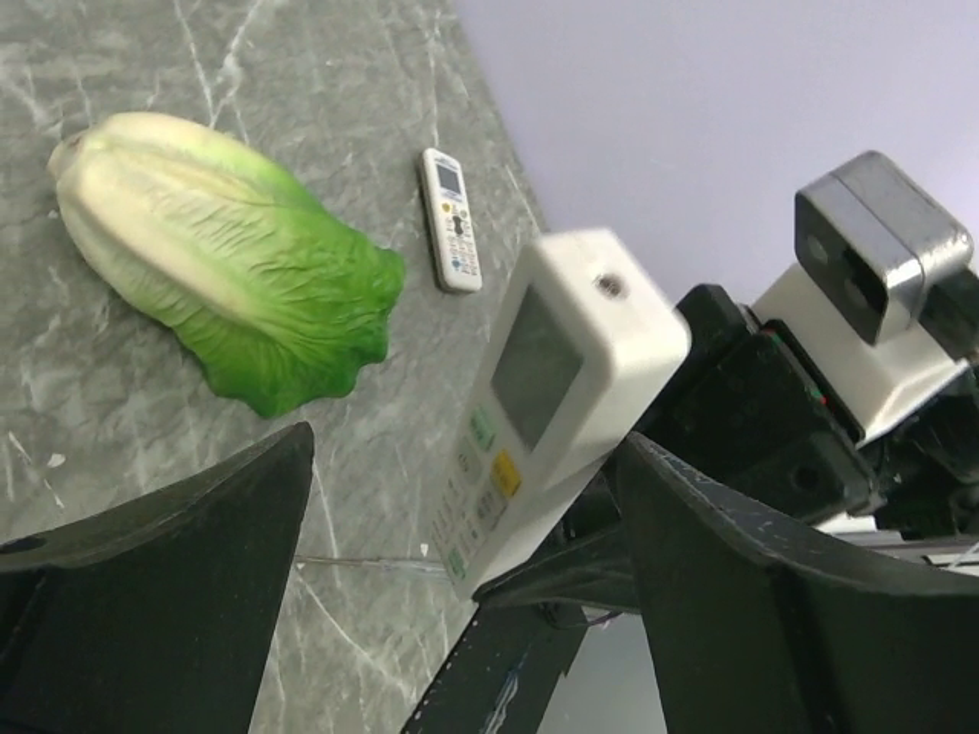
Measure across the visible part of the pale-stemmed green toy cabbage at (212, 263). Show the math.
Actual size ≈ 10.1 cm
Edge pixels: (166, 325), (284, 169)
Apparent size = √((284 - 166)² + (325 - 169)²) = 196 px
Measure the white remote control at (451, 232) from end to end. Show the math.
Actual size ≈ 13.3 cm
Edge pixels: (438, 150), (461, 290)
Apparent size = √((461 - 438)² + (290 - 150)²) = 142 px
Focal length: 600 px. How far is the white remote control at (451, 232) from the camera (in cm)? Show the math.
Distance from the camera = focal length × actual size / apparent size = 600 × 13.3 / 142 = 56.2 cm
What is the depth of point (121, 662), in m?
0.07
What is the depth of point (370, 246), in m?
0.32
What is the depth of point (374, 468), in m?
0.42
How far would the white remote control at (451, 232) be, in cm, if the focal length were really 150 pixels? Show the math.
Distance from the camera = focal length × actual size / apparent size = 150 × 13.3 / 142 = 14.0 cm
